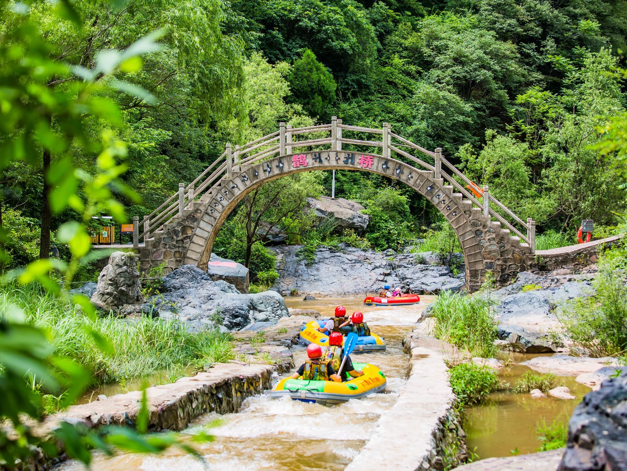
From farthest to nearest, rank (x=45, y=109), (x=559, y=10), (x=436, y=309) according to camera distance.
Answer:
1. (x=559, y=10)
2. (x=436, y=309)
3. (x=45, y=109)

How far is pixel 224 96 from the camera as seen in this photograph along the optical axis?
1323cm

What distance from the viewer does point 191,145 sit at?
19115 mm

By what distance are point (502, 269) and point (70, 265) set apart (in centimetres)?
1548

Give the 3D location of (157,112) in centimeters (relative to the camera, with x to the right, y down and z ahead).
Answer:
(-421, -331, 1493)

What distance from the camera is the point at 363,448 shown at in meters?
4.03

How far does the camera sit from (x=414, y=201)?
31.6 meters

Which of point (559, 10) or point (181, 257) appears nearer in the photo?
point (181, 257)

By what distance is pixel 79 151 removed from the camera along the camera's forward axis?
1009cm

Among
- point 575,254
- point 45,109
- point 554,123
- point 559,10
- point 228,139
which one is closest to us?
point 45,109

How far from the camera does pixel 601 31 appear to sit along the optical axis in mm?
34651

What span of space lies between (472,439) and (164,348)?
4.61m

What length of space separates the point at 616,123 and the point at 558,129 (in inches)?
751

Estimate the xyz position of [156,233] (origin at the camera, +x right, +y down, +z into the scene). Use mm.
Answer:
(-4549, -72, 16029)

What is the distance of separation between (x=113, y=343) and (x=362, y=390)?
10.8ft

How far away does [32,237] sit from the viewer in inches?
459

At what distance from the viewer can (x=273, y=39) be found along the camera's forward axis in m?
30.6

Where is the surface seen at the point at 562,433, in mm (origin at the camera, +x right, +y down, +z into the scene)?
(1961, 1559, 4419)

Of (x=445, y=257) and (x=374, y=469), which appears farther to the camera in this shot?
(x=445, y=257)

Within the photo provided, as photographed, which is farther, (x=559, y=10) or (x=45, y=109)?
(x=559, y=10)

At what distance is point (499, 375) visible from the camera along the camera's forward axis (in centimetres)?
760

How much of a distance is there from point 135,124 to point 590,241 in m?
14.0

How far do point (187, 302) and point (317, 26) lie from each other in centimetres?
2300
